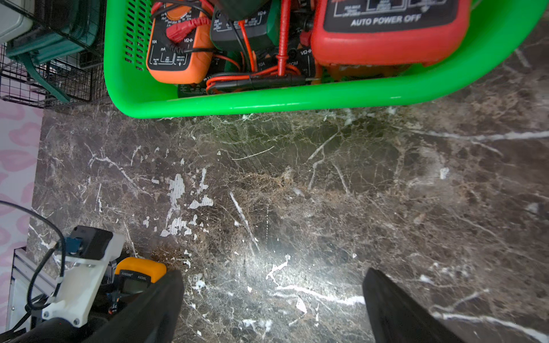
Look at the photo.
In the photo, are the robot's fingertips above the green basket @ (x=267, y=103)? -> no
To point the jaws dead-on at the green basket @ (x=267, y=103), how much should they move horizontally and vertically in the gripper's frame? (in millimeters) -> left 5 mm and up 66 mm
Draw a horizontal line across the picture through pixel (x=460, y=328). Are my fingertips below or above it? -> above
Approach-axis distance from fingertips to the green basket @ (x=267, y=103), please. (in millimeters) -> 96 mm
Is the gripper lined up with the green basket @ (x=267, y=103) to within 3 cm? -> no
